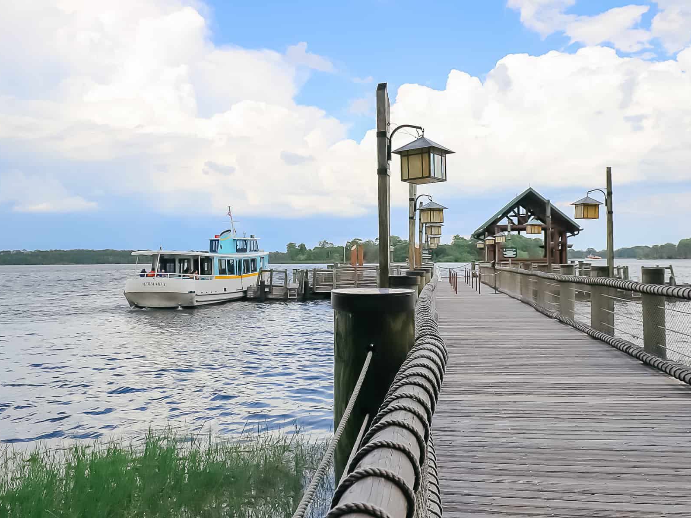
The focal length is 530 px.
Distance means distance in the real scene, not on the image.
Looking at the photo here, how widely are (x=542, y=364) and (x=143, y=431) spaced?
23.3 ft

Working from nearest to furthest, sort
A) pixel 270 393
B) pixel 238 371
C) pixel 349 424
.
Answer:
pixel 349 424, pixel 270 393, pixel 238 371

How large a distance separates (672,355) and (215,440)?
478 inches

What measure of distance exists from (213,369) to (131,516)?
34.4 feet

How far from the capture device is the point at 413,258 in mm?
18284

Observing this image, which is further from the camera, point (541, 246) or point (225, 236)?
point (225, 236)

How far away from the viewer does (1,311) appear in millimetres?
36920

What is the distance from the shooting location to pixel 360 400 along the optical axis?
3.88 metres

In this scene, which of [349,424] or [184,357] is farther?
[184,357]

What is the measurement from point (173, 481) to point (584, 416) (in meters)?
4.45

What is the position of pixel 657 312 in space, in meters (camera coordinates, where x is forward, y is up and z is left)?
(5.82, -0.59, -3.44)

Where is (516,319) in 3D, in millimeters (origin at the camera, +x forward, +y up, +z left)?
(10925, -1257, -3537)

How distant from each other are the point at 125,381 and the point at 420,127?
35.7 feet

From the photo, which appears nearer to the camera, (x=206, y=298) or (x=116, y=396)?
(x=116, y=396)

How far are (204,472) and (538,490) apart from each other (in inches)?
173

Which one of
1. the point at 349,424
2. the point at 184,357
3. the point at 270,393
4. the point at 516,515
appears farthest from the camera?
the point at 184,357

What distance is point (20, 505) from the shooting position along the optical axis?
18.1 feet

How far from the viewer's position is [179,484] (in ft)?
19.6

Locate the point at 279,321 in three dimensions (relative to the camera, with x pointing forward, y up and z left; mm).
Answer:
(27770, -3300, 3478)

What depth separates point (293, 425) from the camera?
31.2 feet

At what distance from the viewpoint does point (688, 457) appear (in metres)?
3.37

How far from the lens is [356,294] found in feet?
12.6

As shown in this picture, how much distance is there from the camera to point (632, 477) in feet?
10.1
